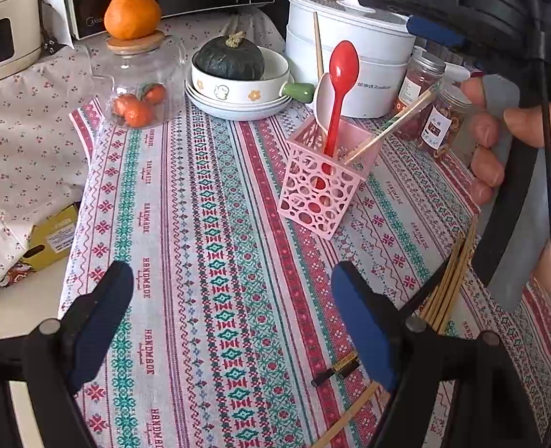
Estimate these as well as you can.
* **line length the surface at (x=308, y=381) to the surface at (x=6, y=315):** 642 mm
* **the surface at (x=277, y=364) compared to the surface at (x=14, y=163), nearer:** the surface at (x=277, y=364)
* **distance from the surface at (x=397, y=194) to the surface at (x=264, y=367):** 272 mm
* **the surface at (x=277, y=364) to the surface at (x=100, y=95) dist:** 389 mm
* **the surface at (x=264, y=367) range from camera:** 222 mm
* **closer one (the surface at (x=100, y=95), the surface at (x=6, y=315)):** the surface at (x=100, y=95)
